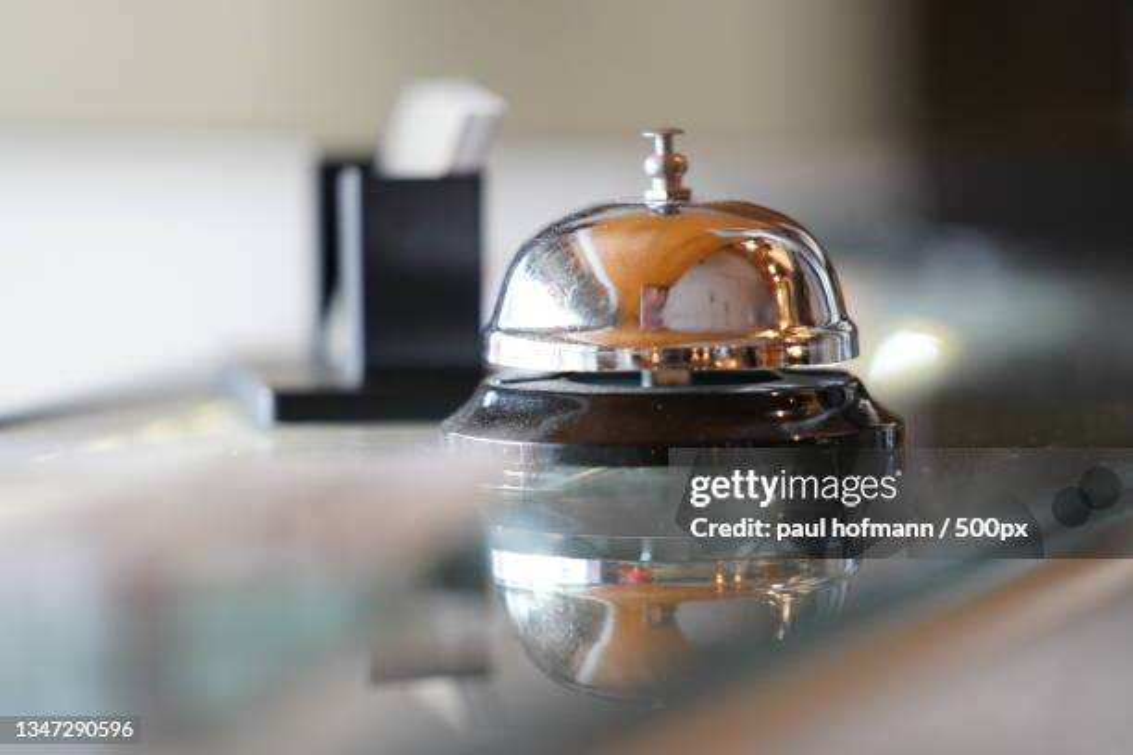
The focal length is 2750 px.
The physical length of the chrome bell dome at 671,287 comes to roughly 6.1cm.
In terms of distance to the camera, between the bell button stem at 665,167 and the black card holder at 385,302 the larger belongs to the black card holder.
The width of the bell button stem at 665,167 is 0.8cm.
